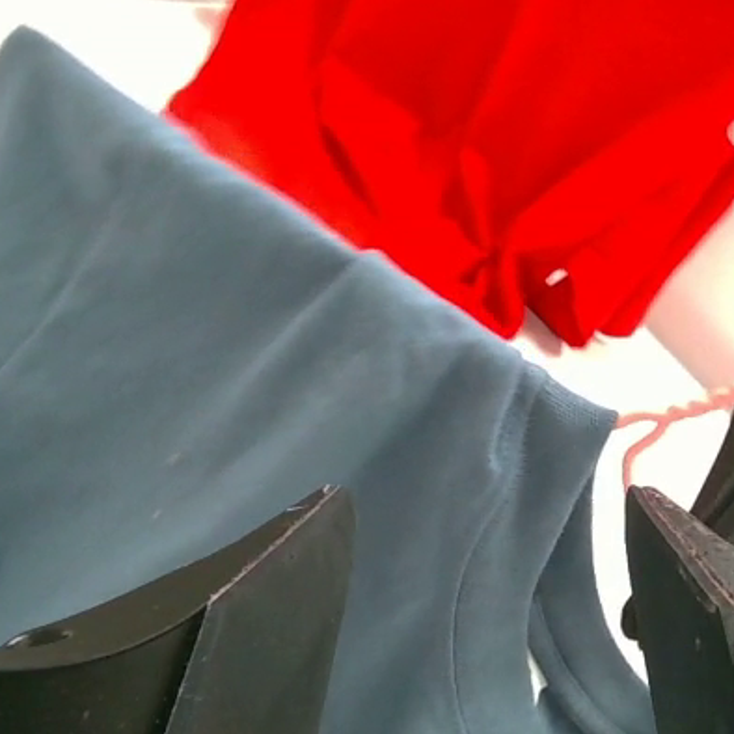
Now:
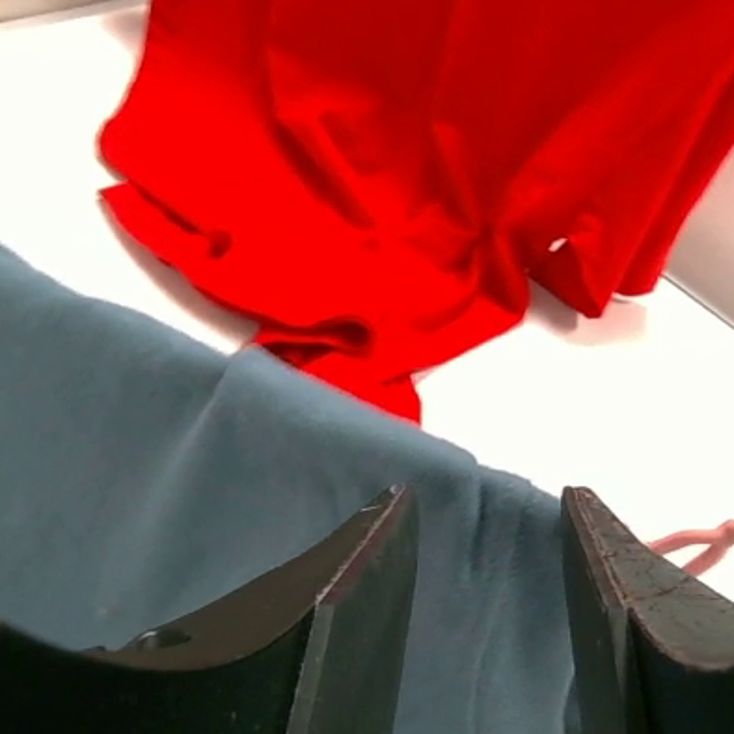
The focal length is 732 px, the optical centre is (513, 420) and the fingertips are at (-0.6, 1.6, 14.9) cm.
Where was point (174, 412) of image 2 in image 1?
[302, 288]
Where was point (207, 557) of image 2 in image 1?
[286, 414]
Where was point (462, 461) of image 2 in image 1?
[511, 356]
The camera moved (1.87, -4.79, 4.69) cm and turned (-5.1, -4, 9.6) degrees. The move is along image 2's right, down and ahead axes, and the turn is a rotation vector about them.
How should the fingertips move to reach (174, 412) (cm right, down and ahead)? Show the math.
In image 1: (302, 288)
Lens distortion: small
Corrected for the turn = (302, 288) rotated by (5.1, 4, -9.6) degrees = (329, 256)
Disparity in y = 256 - 412 = -156 px
Pixels from centre = 256 - 420 = -164 px
Depth = (focal length * move down - pixels from centre * move ahead) / disparity = (732 * (-4.79) - (-164) * 4.69) / (-156) = (-3506.28 - (-769.16)) / (-156) = -2737.12 / (-156) = 17.5 cm
Right of the camera = (x - centre x) * depth / focal length = (174 - 513) * 17.5 / 732 = -8.1 cm
Down from the camera = (y - centre y) * depth / focal length = (412 - 420) * 17.5 / 732 = -0.2 cm
Offset = (right, down, depth) - fingertips = (-8.1, -0.2, 17.5) - (-0.6, 1.6, 14.9) = (-7.5, -1.8, 2.6) cm
Would the fingertips close on that exact spot? no
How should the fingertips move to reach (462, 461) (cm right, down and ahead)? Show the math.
In image 1: (511, 356)
Lens distortion: small
Corrected for the turn = (511, 356) rotated by (5.1, 4, -9.6) degrees = (546, 287)
Disparity in y = 287 - 461 = -174 px
Pixels from centre = 287 - 420 = -133 px
Depth = (focal length * move down - pixels from centre * move ahead) / disparity = (732 * (-4.79) - (-133) * 4.69) / (-174) = (-3506.28 - (-623.77)) / (-174) = -2882.51 / (-174) = 16.6 cm
Right of the camera = (x - centre x) * depth / focal length = (462 - 513) * 16.6 / 732 = -1.2 cm
Down from the camera = (y - centre y) * depth / focal length = (461 - 420) * 16.6 / 732 = 0.9 cm
Offset = (right, down, depth) - fingertips = (-1.2, 0.9, 16.6) - (-0.6, 1.6, 14.9) = (-0.6, -0.7, 1.7) cm
Would the fingertips close on that exact spot? no
